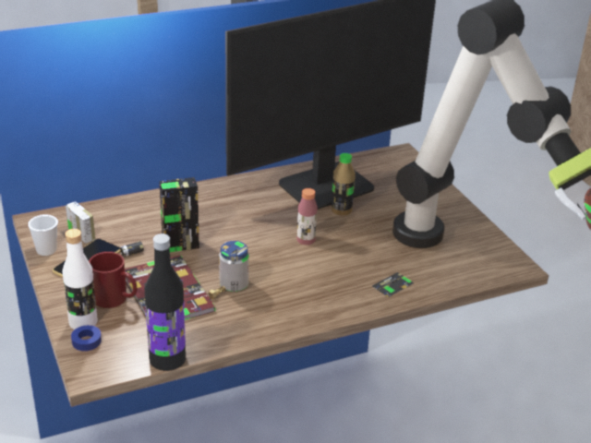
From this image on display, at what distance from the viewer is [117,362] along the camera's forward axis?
192.1 cm

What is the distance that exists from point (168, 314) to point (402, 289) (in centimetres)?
59.5

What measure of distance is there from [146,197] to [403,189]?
0.68 meters

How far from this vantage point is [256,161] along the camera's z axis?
7.666 feet

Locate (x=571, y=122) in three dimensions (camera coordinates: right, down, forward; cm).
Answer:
(129.4, -46.6, 440.8)

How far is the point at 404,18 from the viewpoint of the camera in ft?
7.79

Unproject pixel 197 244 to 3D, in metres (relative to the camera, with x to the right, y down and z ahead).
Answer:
(-0.236, 0.054, 2.254)

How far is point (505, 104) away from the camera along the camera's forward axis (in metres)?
5.06

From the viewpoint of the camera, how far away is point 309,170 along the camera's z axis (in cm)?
257.2

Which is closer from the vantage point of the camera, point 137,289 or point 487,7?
point 487,7

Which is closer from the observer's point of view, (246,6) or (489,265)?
(489,265)

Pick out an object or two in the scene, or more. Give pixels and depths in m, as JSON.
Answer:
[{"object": "bottle", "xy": [164, 310], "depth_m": 1.818}, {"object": "box", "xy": [80, 221], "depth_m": 2.240}]

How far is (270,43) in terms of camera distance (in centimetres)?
218.2

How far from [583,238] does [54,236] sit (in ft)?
8.37

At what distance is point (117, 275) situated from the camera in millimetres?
2028

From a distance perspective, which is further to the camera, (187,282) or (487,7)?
(187,282)

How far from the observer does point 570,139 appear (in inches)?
78.21

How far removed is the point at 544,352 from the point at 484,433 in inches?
19.53
